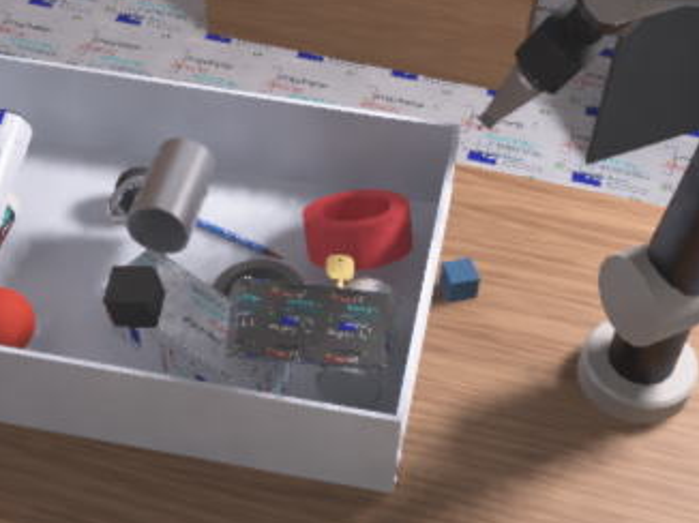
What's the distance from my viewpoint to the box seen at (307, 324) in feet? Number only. 3.2
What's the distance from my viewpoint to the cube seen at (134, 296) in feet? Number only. 3.5
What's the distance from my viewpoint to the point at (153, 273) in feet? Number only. 3.5
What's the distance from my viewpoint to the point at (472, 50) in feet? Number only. 8.9
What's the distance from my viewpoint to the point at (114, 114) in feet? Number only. 4.3
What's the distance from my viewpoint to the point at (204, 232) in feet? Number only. 4.2
